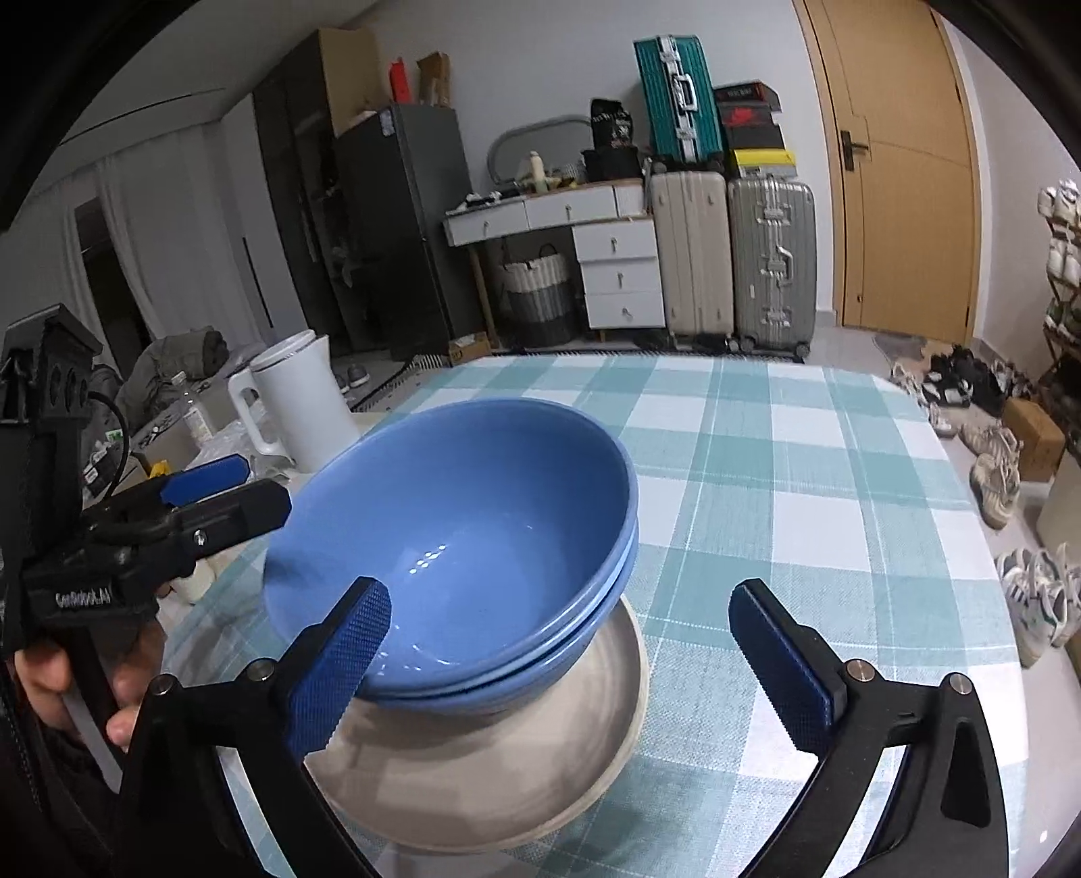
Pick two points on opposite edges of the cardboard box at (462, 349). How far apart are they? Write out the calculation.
Real size ≈ 22.9 cm
Edges: (448, 354), (488, 341)
Size in pixels = √((488 − 448)² + (354 − 341)²) = 42 px
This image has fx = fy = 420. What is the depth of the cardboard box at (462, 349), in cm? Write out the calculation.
Depth = focal length × real size / size in pixels = 420 × 22.9 / 42 = 229.0 cm
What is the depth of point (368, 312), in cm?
250.7
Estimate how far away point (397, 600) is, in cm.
22.3
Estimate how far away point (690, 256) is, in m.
1.611
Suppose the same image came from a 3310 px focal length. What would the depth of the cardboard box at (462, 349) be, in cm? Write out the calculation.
Depth = focal length × real size / size in pixels = 3310 × 22.9 / 42 = 1804.7 cm
